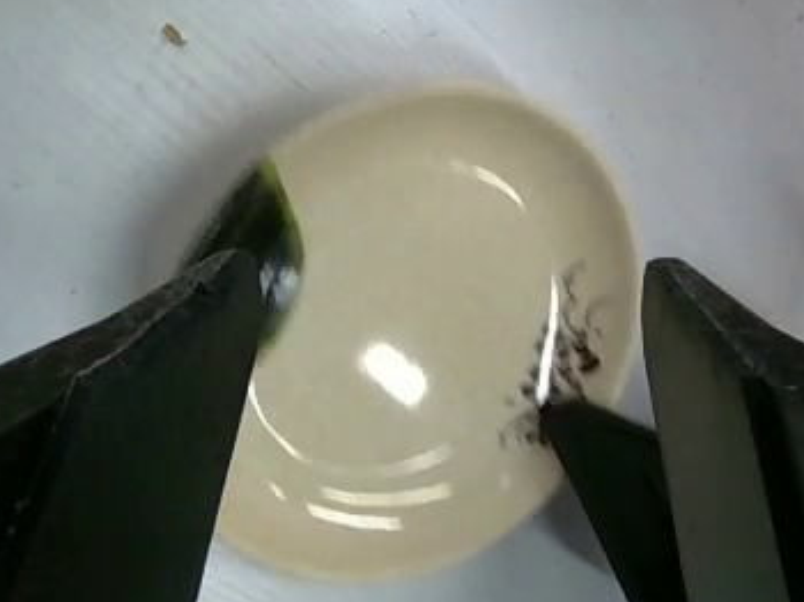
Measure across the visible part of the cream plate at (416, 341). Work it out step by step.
True size ≈ 15.2 cm
Edges: (390, 92), (446, 564)
Size in the image = √((446 − 390)² + (564 − 92)²) = 475 px
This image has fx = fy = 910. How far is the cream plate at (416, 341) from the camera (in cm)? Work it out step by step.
Distance = focal length × true size / size in the image = 910 × 15.2 / 475 = 29.1 cm
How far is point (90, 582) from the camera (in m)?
0.089
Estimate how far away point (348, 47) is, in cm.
26.5
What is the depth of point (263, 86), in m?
0.253
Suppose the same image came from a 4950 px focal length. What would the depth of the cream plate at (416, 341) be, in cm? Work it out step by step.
Distance = focal length × true size / size in the image = 4950 × 15.2 / 475 = 158.4 cm
